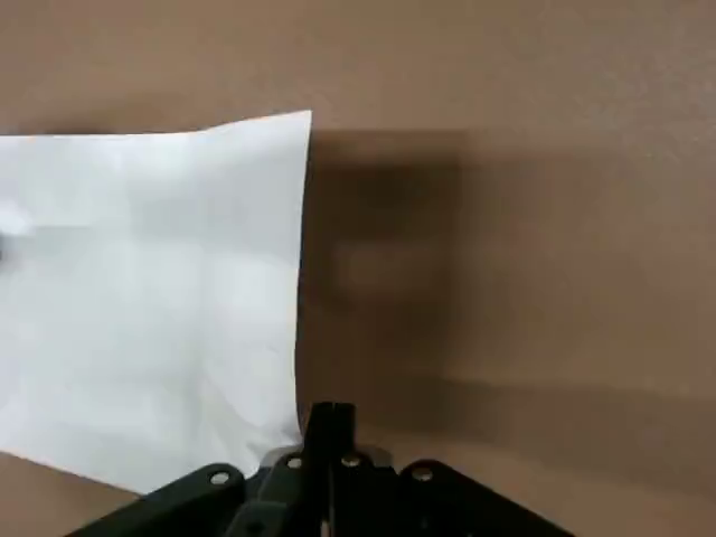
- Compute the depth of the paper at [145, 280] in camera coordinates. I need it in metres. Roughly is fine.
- 0.22 m
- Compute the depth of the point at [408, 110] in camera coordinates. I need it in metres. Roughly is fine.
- 0.16 m
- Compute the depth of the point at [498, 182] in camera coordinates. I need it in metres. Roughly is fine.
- 0.15 m
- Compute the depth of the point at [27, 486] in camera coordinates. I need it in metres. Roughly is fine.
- 0.31 m
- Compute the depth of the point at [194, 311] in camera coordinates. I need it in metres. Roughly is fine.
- 0.22 m
